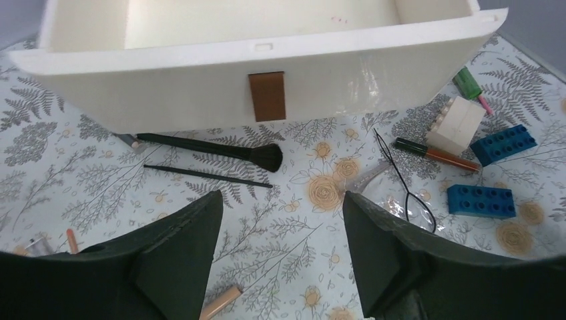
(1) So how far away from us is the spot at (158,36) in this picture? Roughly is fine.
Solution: 24 cm
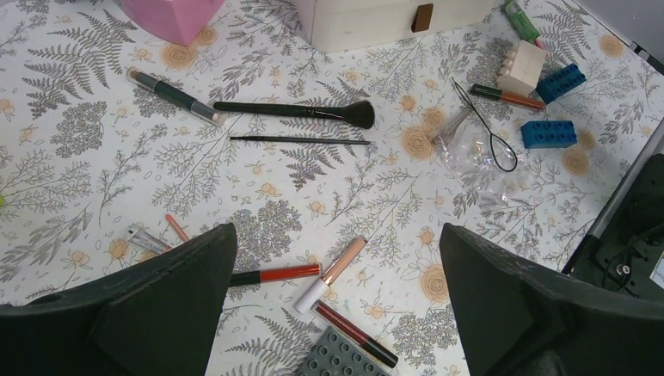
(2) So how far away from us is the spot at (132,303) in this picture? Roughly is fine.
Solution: 8 cm
